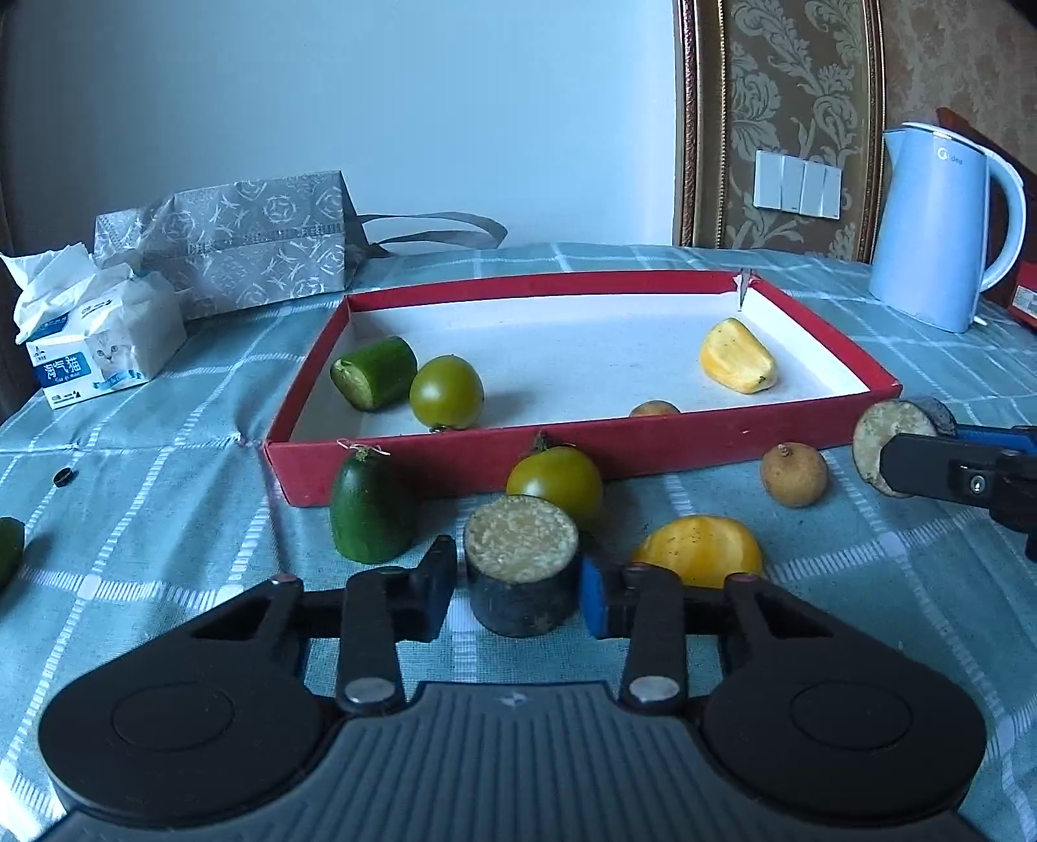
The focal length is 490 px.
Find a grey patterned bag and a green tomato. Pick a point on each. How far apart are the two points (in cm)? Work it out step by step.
Grey patterned bag: at (253, 240), depth ≈ 39.2 cm
Green tomato: at (558, 477), depth ≈ 16.5 cm
Difference across the image ≈ 33.1 cm
Depth difference = 39.2 − 16.5 = 22.7 cm
Straight-line distance = √(difference across the image² + depth difference²) = √(33.1² + 22.7²) = 40.1 cm
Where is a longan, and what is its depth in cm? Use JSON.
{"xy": [794, 473], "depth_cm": 17.5}
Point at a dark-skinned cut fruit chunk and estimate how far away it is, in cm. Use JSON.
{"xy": [522, 564], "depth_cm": 12.8}
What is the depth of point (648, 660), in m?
0.067
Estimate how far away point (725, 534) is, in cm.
14.7
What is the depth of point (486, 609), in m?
0.134
